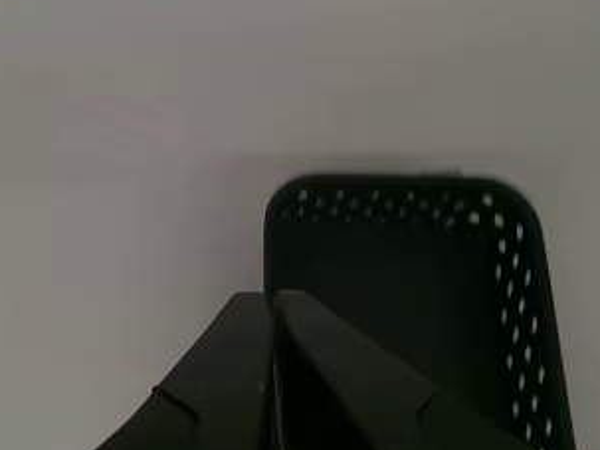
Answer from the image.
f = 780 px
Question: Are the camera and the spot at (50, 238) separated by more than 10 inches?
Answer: yes

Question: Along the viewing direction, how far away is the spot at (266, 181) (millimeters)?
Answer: Around 457 millimeters.

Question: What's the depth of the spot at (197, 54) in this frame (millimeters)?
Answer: That's 482 millimeters.

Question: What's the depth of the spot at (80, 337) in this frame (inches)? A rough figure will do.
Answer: I'd estimate 16 inches.

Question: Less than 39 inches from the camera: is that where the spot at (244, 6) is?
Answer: yes

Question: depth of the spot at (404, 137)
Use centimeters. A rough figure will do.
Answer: The spot at (404, 137) sits about 48 centimeters away.

